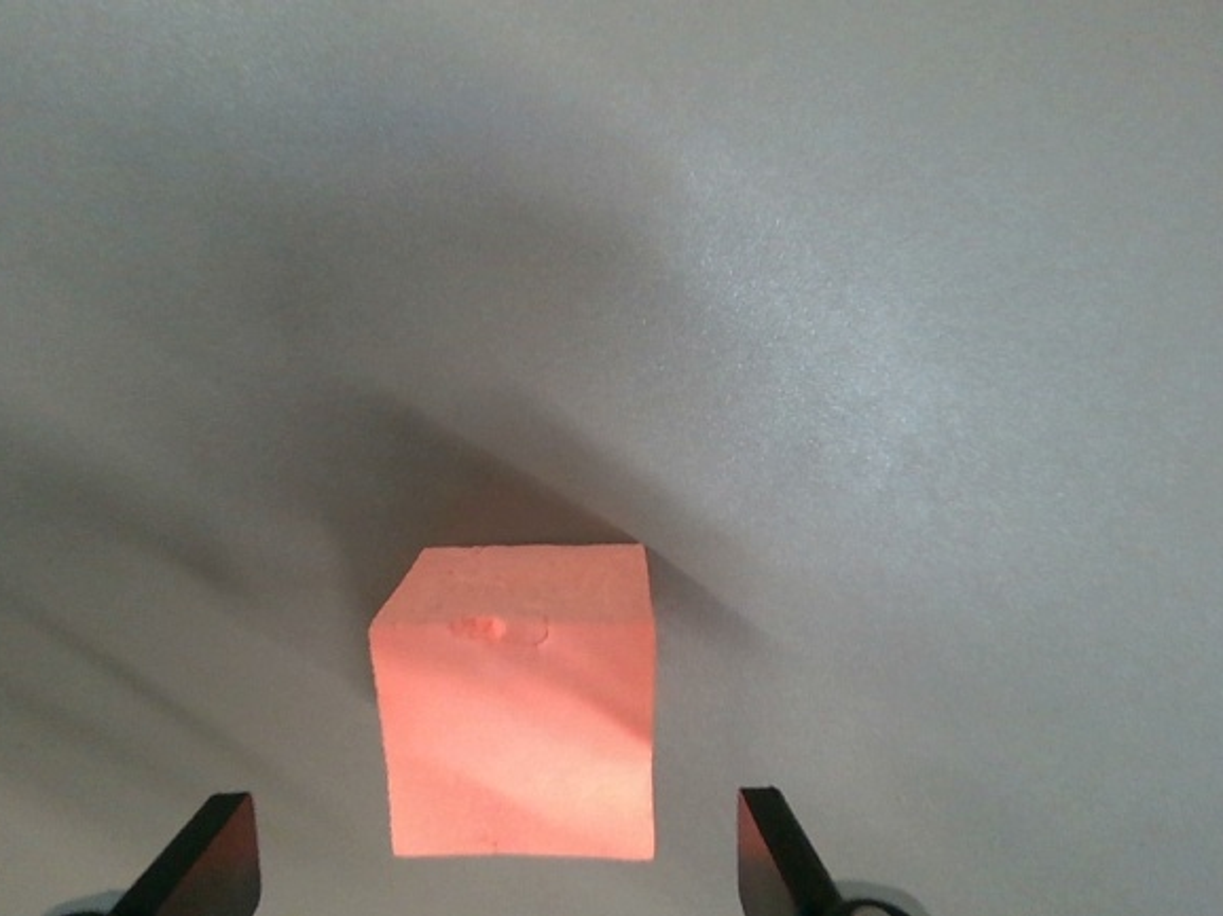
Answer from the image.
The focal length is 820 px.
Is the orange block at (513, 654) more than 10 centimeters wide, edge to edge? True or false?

False.

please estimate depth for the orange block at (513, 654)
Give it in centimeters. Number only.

17.6

